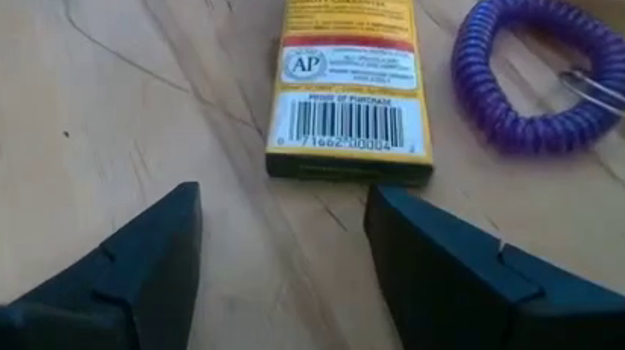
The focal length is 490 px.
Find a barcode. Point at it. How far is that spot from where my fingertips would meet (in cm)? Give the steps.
Where the fingertips would meet: at (295, 200), depth ≈ 10.9 cm
Barcode: at (348, 123), depth ≈ 10.0 cm
Forward = object depth − fingertip depth = 10.0 − 10.9 = -0.9 cm
Right of the fingertips ≈ 1.0 cm
Down from the fingertips ≈ -1.7 cm
Distance = √(forward² + right² + down²) = √((-0.9)² + 1.0² + (-1.7)²) = 2.2 cm
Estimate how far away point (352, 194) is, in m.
0.103
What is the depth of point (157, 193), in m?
0.104
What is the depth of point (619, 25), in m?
0.128
